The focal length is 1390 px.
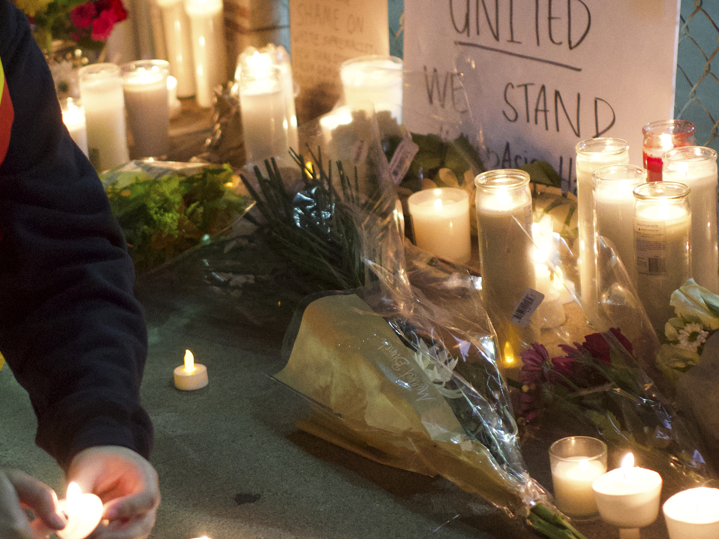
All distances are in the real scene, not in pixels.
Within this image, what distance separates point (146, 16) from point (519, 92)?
1566mm

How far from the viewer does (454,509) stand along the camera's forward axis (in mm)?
2210

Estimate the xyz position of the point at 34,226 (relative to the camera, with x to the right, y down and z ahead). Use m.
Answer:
(-0.46, -0.06, 1.93)

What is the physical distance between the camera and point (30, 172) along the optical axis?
1920 millimetres

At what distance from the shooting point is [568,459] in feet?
6.92

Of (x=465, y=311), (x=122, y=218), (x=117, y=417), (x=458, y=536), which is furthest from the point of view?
(x=122, y=218)

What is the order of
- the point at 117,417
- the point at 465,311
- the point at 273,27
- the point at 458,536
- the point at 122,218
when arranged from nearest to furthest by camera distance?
the point at 117,417, the point at 458,536, the point at 465,311, the point at 122,218, the point at 273,27

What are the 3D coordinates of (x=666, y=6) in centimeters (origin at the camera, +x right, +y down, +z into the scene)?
(57, -49, 264)

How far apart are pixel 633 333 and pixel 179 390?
878mm

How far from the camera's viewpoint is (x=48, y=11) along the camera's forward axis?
3.84m

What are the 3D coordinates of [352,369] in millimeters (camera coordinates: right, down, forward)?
(-12, 169, 2350)

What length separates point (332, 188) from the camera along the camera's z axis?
2.83m

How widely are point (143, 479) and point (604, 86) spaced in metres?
1.49

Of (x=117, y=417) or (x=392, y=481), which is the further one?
(x=392, y=481)

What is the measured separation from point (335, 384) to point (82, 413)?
27.4 inches

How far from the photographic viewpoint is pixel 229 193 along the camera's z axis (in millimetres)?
3333

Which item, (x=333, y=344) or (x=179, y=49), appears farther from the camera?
(x=179, y=49)

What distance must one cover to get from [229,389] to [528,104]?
0.90 m

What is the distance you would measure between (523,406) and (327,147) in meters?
0.83

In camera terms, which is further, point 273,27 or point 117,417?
point 273,27

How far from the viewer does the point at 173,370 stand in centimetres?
279

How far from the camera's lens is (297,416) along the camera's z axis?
8.45 ft

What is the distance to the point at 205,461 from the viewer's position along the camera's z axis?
95.0 inches
